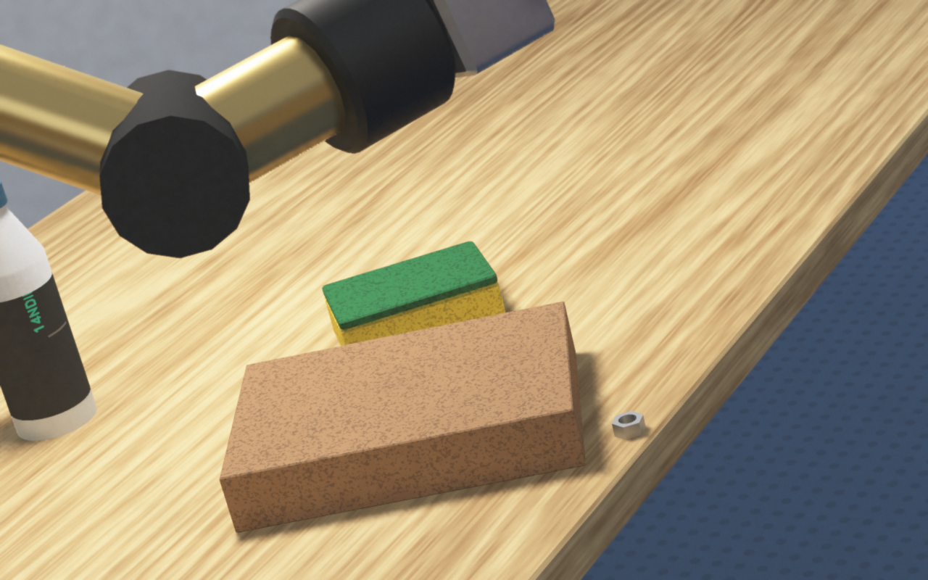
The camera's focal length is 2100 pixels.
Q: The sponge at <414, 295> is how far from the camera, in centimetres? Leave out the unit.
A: 133.2
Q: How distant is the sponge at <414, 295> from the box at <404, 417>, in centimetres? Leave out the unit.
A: 17.1
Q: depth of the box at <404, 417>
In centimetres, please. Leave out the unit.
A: 117.5
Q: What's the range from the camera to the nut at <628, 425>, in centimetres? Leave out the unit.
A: 116.7
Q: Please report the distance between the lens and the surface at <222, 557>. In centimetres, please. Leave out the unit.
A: 115.3
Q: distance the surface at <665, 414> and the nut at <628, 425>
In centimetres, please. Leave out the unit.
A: 3.0
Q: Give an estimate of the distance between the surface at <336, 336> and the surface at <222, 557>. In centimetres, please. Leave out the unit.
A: 25.6
